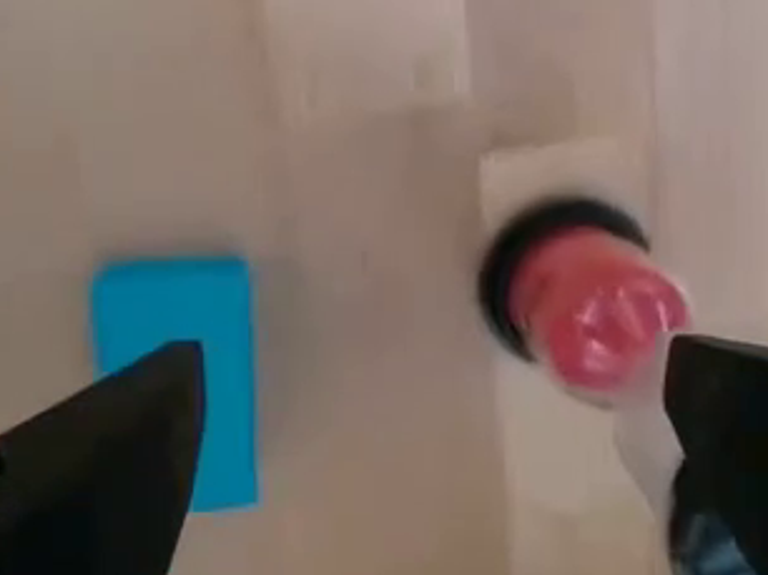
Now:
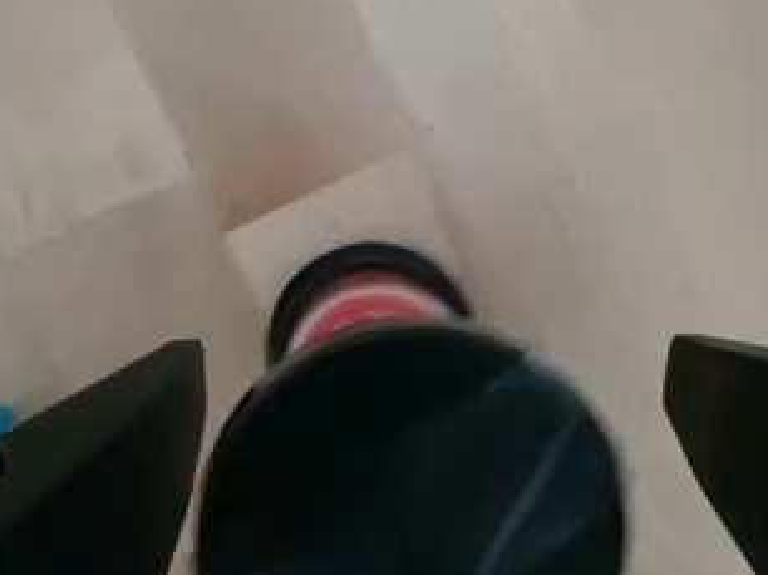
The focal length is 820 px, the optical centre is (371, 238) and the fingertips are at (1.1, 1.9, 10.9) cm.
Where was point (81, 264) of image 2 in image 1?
[350, 153]
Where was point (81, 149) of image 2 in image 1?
[383, 56]
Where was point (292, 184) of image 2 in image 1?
[545, 125]
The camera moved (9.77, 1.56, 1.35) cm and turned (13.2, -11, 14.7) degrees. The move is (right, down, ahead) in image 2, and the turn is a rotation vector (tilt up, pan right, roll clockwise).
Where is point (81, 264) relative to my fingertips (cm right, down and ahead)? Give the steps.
In image 1: (350, 153)
Lens distortion: small
Without the rotation = (350, 153) rotated by (-13.2, 11, -14.7) degrees = (511, 329)
Disparity in x = 511 - 81 = 430 px
Pixels from centre = 511 - 371 = 140 px
Depth = (focal length * move right - pixels from centre * move ahead) / disparity = (820 * 9.77 - 140 * 1.35) / 430 = (8011.4 - 189) / 430 = 7822.4 / 430 = 18.2 cm
Right of the camera = (x - centre x) * depth / focal length = (81 - 371) * 18.2 / 820 = -6.4 cm
Down from the camera = (y - centre y) * depth / focal length = (264 - 238) * 18.2 / 820 = 0.6 cm
Offset = (right, down, depth) - fingertips = (-6.4, 0.6, 18.2) - (1.1, 1.9, 10.9) = (-7.5, -1.3, 7.3) cm
Would closing now pinch that exact spot? no
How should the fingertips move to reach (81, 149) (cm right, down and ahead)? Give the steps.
In image 1: (383, 56)
Lens distortion: small
Without the rotation = (383, 56) rotated by (-13.2, 11, -14.7) degrees = (517, 228)
Disparity in x = 517 - 81 = 436 px
Pixels from centre = 517 - 371 = 146 px
Depth = (focal length * move right - pixels from centre * move ahead) / disparity = (820 * 9.77 - 146 * 1.35) / 436 = (8011.4 - 197.1) / 436 = 7814.3 / 436 = 17.9 cm
Right of the camera = (x - centre x) * depth / focal length = (81 - 371) * 17.9 / 820 = -6.3 cm
Down from the camera = (y - centre y) * depth / focal length = (149 - 238) * 17.9 / 820 = -1.9 cm
Offset = (right, down, depth) - fingertips = (-6.3, -1.9, 17.9) - (1.1, 1.9, 10.9) = (-7.4, -3.8, 7.0) cm
Would closing now pinch that exact spot? no
